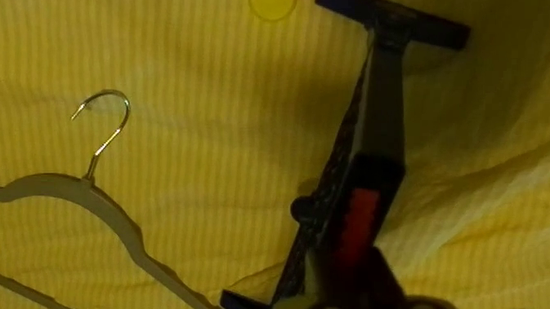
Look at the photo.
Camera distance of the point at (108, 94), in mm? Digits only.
432
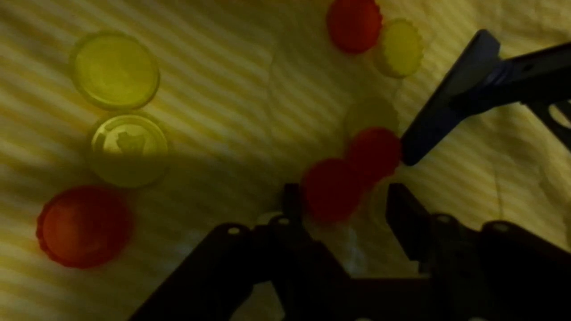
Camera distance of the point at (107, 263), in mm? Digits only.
134
